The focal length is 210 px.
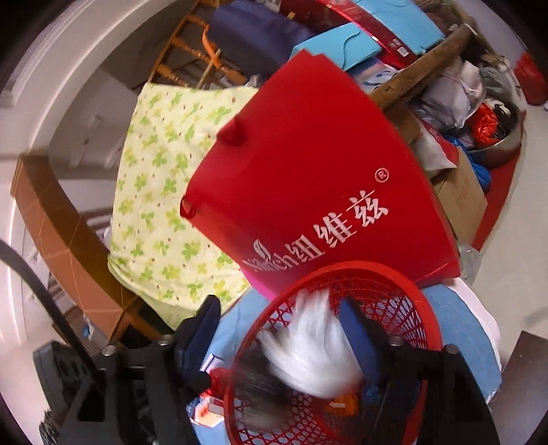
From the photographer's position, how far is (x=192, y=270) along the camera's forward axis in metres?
1.14

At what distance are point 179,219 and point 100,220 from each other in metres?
3.56

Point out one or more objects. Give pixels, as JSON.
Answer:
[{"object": "blurry white plastic bag", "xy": [308, 349]}]

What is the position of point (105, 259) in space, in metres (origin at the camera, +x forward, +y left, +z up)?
(1.162, 1.267, -0.134)

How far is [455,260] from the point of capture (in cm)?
20.4

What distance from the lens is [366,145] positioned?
161mm

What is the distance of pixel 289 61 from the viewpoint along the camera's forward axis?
12.8 centimetres

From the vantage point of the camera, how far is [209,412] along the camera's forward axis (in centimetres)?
32.4

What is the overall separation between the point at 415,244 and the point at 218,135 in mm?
240

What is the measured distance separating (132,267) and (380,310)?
142.9cm

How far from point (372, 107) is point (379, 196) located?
0.284 feet

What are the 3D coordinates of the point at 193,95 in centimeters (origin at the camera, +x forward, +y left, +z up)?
(76.5, 39.9, 69.7)

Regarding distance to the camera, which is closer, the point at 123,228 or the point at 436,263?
the point at 436,263

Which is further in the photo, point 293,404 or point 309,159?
point 293,404

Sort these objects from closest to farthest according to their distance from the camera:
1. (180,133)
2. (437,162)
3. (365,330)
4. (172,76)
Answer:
(365,330), (437,162), (180,133), (172,76)

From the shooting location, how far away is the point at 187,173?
87.0cm

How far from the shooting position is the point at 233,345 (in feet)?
1.91

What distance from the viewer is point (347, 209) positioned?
20.2 centimetres
